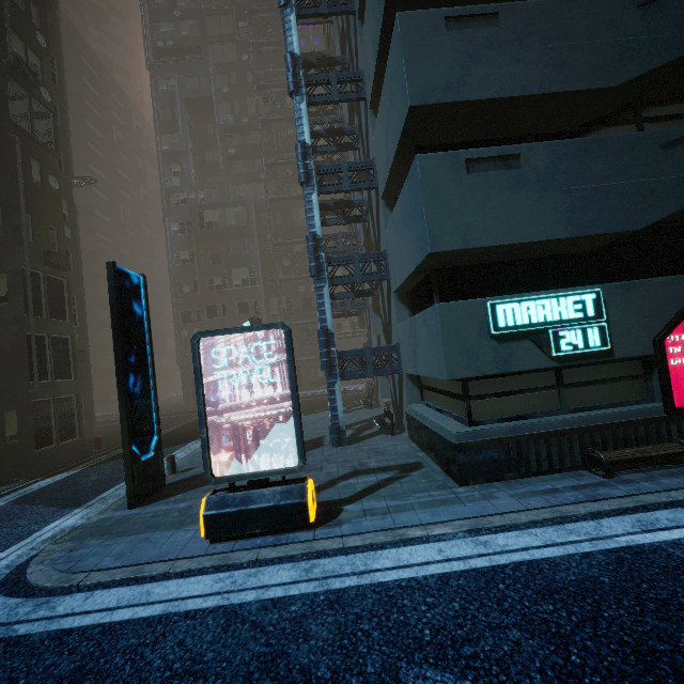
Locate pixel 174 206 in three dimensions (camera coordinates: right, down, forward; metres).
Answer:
(-16.80, -13.58, 34.34)

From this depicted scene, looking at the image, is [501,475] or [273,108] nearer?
[501,475]

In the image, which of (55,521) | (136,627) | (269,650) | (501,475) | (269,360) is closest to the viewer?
(269,650)

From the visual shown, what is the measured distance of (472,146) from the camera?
826 centimetres

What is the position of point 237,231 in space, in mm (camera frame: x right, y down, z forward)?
(-10017, -10633, 32875)

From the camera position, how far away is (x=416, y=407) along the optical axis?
987 cm

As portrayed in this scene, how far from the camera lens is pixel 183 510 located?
6.95 m

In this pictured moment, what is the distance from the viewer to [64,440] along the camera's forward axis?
54.5ft

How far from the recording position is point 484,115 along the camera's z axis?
7.42 metres

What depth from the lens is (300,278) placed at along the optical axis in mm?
33219

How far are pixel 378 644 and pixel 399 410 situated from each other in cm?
908

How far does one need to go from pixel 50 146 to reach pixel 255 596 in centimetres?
2402

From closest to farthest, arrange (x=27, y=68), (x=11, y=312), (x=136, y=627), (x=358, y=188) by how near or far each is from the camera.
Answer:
(x=136, y=627)
(x=358, y=188)
(x=11, y=312)
(x=27, y=68)

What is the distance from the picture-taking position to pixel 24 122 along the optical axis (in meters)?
16.5

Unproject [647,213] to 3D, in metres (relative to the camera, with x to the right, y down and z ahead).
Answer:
(6.13, -2.59, 6.88)

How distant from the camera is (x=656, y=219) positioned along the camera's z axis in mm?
6875

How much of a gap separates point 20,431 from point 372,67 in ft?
63.3

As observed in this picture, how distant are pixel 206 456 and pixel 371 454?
4806 millimetres

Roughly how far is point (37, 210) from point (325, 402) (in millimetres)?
17951

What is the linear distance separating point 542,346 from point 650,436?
106 inches

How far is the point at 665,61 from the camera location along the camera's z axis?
278 inches

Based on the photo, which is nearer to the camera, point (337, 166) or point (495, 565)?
point (495, 565)

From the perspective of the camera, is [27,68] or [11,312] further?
[27,68]
